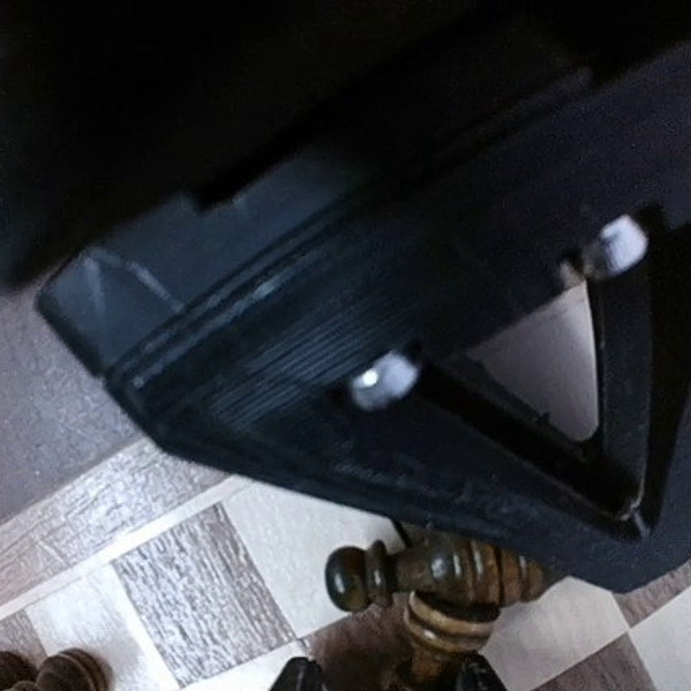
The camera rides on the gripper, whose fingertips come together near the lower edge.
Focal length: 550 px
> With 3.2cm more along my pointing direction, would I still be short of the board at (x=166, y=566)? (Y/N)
N
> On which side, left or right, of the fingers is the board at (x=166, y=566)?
Left
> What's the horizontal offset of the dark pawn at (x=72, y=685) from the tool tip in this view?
Left 0.065m
